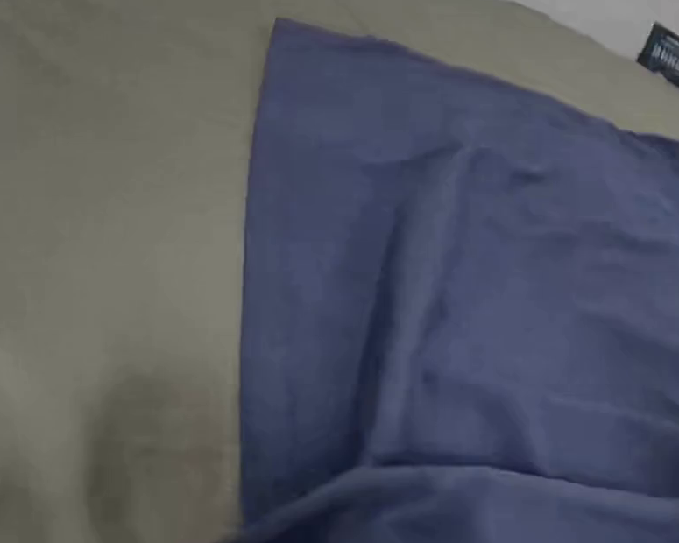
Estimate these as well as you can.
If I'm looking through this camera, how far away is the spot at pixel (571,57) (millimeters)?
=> Approx. 742 mm.
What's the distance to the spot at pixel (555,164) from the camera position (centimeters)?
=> Approx. 36.7 cm.
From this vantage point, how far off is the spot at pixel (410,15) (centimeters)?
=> Approx. 59.1 cm.
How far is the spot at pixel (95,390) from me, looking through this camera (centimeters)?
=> Approx. 15.8 cm.
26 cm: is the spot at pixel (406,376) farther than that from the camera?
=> No.
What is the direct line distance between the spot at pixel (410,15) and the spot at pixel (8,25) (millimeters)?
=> Approx. 464 mm.
